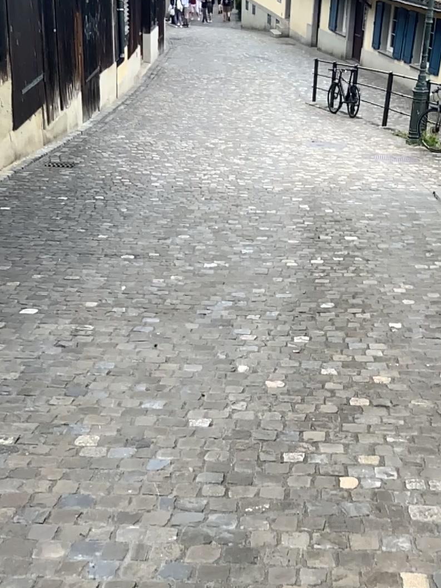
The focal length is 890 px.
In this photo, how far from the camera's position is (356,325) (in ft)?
16.2

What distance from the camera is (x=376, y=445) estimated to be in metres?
3.37

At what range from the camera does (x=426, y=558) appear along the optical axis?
2567mm

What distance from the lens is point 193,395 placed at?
3879mm

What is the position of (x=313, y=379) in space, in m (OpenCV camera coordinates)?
(0.43, 0.39, 4.08)

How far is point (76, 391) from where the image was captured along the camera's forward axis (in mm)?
3926

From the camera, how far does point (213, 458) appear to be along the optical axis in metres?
3.27

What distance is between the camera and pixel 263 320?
498 centimetres

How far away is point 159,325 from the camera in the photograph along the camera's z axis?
4.89m

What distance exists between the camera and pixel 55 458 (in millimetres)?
3251
